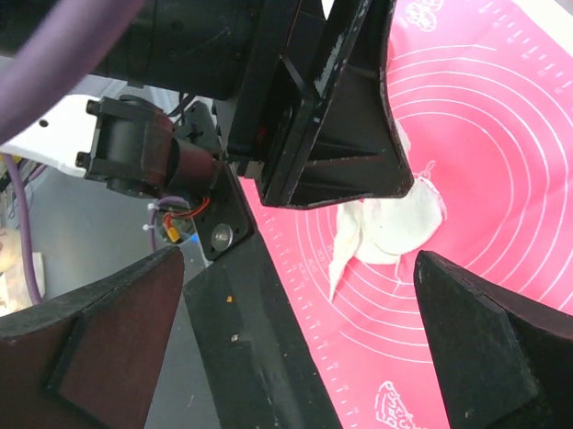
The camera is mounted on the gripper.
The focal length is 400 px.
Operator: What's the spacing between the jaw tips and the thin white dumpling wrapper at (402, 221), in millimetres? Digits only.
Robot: 198
